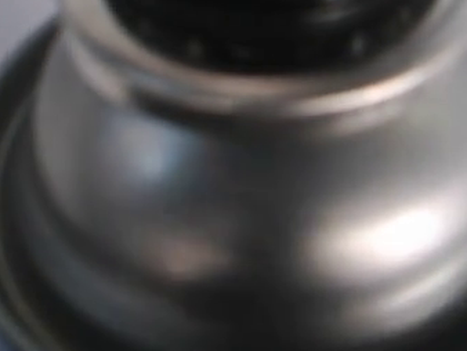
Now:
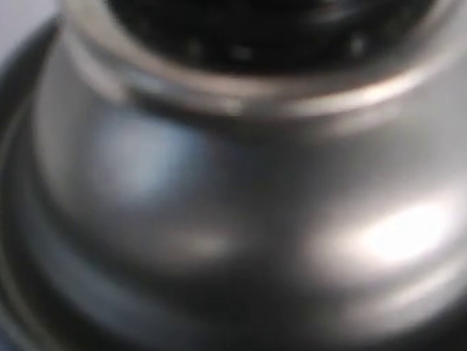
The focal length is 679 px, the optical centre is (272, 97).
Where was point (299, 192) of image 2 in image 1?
moved
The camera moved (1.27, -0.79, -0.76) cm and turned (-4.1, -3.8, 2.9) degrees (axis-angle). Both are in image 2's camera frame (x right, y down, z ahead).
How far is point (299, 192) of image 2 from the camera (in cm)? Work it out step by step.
Match in image 1: it moved, so can't triangulate
Estimated depth ≈ 6.6 cm
